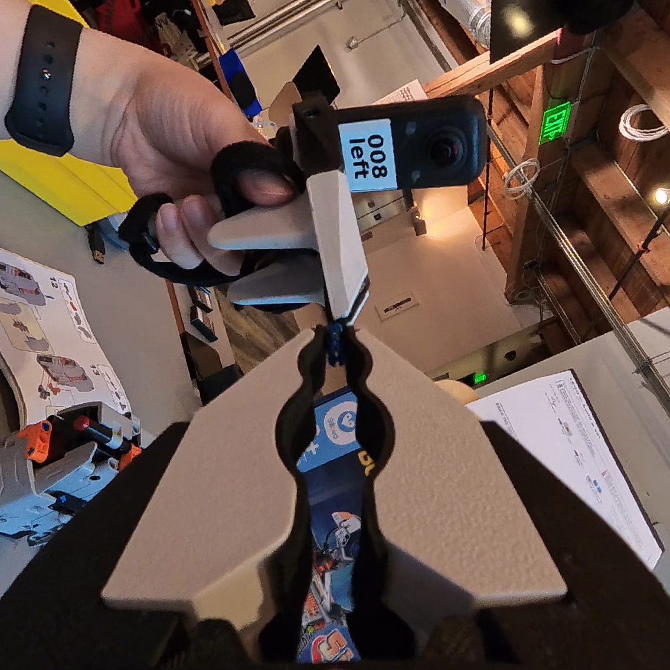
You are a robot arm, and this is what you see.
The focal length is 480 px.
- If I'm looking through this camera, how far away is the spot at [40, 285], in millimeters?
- It's about 441 millimeters away.
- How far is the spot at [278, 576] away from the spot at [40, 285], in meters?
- Roughly 0.461 meters.
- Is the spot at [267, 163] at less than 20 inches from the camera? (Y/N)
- Y
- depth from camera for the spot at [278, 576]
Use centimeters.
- Looks like 6.8 centimeters.
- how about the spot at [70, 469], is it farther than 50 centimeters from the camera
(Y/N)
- N
